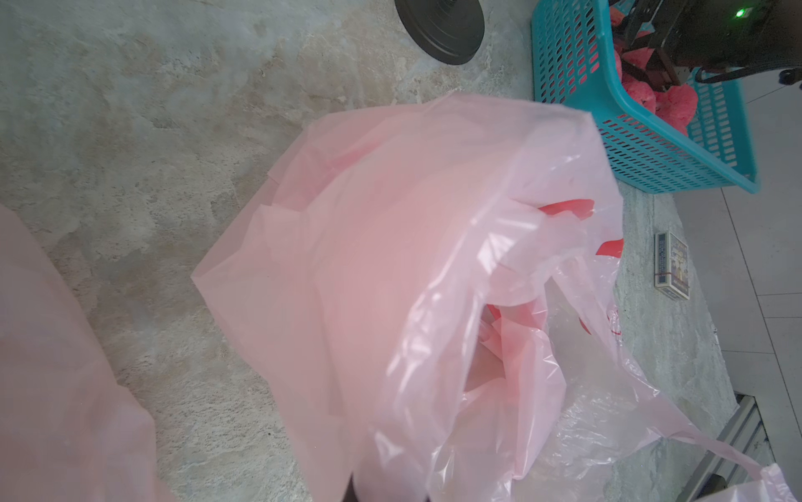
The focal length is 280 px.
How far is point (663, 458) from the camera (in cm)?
37.0
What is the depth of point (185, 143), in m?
0.192
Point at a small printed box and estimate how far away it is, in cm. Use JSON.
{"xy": [669, 248], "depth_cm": 43.2}
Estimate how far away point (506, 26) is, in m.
0.366
